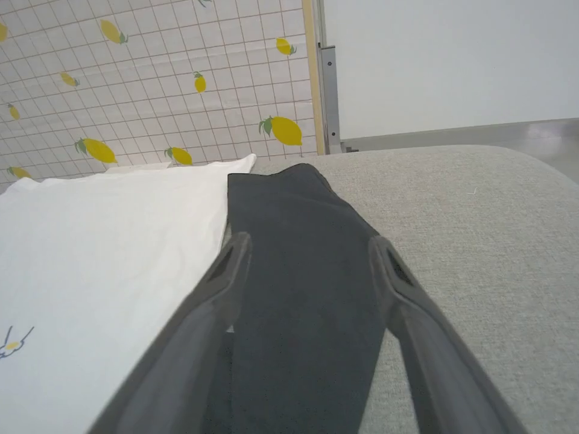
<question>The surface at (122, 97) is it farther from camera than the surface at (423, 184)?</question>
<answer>Yes.</answer>
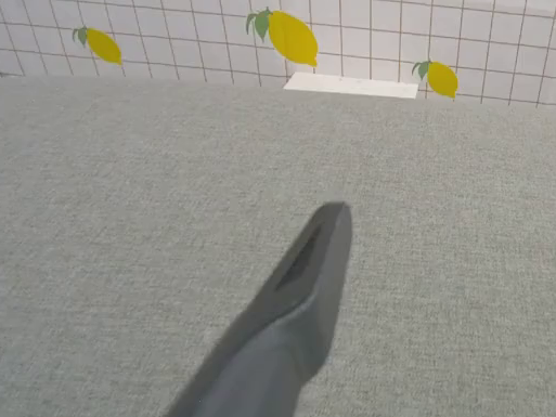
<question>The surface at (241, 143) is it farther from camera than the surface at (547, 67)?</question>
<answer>No.</answer>
